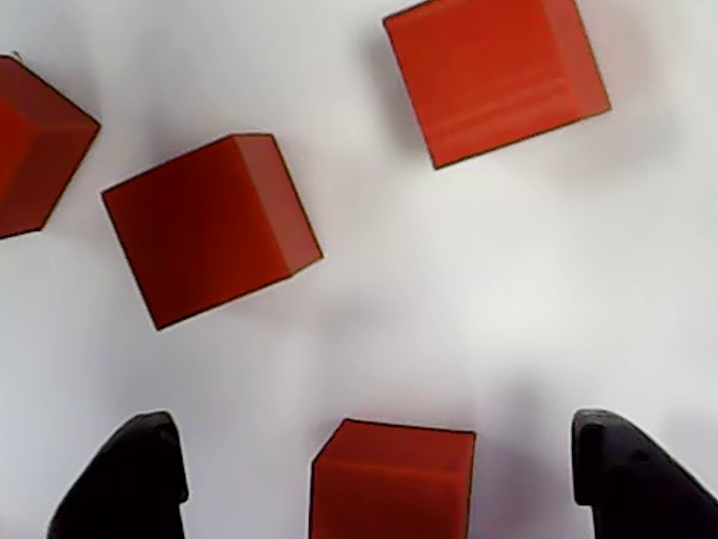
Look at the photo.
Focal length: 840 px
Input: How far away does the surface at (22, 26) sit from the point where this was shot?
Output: approx. 0.131 m
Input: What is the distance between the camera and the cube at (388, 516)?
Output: approx. 0.115 m
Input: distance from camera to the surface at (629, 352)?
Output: approx. 0.124 m
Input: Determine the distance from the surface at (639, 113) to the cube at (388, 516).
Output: approx. 0.070 m
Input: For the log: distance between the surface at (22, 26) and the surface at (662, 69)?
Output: approx. 0.109 m
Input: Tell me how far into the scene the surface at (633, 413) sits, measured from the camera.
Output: approx. 0.125 m
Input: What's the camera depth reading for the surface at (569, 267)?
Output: approx. 0.124 m
